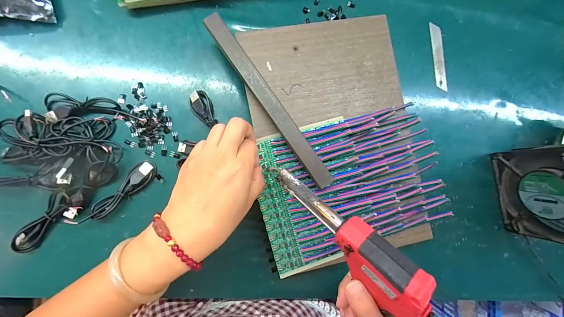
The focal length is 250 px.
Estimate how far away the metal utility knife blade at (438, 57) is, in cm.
38.0
